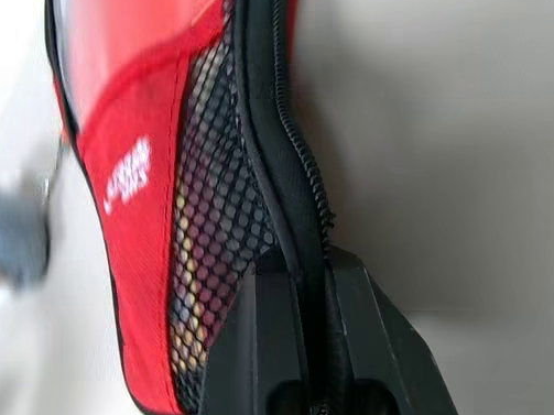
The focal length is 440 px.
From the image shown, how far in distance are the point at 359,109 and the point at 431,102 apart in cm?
1.9

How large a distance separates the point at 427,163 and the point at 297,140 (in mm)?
33

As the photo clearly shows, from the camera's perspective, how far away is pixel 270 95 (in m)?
0.096

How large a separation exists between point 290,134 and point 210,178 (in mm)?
24

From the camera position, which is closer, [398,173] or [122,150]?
[398,173]

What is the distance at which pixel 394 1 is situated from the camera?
113 millimetres

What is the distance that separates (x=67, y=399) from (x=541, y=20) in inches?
10.84

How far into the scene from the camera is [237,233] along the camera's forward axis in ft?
0.317

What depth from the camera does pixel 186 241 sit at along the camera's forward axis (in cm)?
11.0

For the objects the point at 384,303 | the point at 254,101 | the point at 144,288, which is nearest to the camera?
the point at 384,303

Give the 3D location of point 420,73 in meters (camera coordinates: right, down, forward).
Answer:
(0.035, -0.032, 0.107)

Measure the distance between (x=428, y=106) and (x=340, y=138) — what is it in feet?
0.079

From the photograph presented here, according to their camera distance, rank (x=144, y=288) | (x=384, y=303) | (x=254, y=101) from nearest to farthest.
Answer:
(x=384, y=303) < (x=254, y=101) < (x=144, y=288)

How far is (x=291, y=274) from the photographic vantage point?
3.05 inches

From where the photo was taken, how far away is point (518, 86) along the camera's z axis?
9.8 centimetres

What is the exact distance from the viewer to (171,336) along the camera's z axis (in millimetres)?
115

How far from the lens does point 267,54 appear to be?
9.9cm

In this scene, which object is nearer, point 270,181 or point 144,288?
point 270,181

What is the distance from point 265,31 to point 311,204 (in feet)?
0.145

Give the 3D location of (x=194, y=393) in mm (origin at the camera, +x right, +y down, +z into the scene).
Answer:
(-21, 48, 110)

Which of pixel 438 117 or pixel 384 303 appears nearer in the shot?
pixel 384 303

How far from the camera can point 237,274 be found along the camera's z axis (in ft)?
0.320

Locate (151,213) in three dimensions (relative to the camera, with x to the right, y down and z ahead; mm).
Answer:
(-36, 2, 124)
